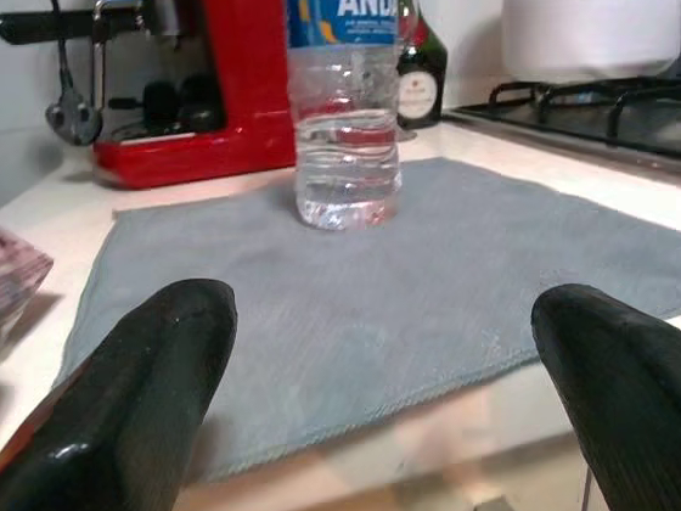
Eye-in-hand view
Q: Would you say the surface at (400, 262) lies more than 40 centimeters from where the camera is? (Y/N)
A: N.
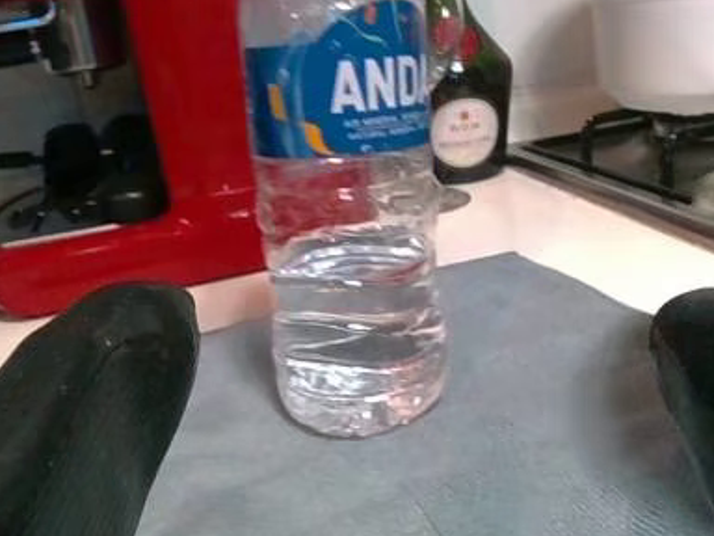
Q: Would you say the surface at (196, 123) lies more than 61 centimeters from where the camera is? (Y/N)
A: N.
